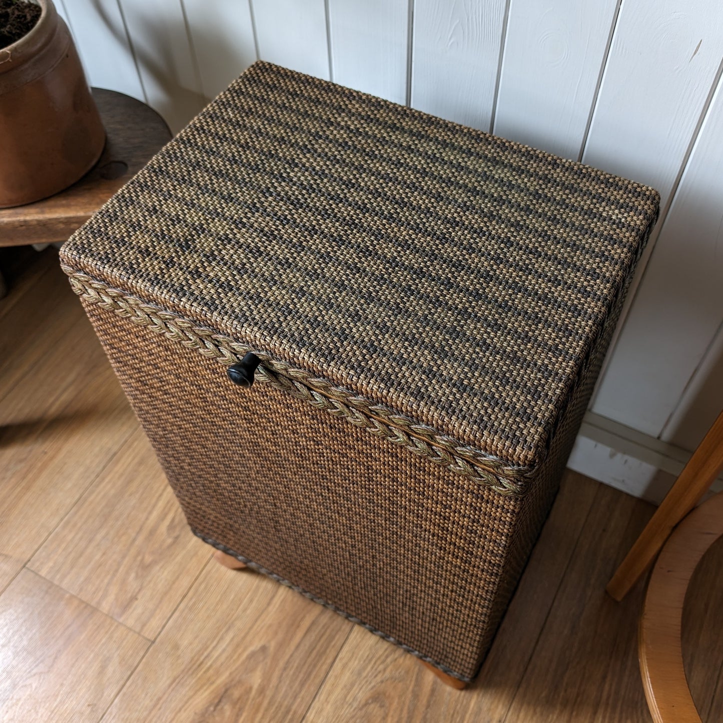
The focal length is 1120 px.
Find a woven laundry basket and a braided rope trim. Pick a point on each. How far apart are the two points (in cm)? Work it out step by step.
Woven laundry basket: at (361, 345), depth ≈ 88.1 cm
Braided rope trim: at (312, 388), depth ≈ 89.9 cm
Gap across the image ≈ 5.2 cm
Depth gap = 89.9 - 88.1 = 1.8 cm
Total distance = sqrt(gap across the image^2 + depth gap^2) = sqrt(5.2^2 + 1.8^2) = 5.5 cm
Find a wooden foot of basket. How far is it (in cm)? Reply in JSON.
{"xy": [446, 677], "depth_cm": 120.7}
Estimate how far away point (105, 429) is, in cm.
143.7
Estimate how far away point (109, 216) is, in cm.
96.1
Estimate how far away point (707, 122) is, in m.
0.99
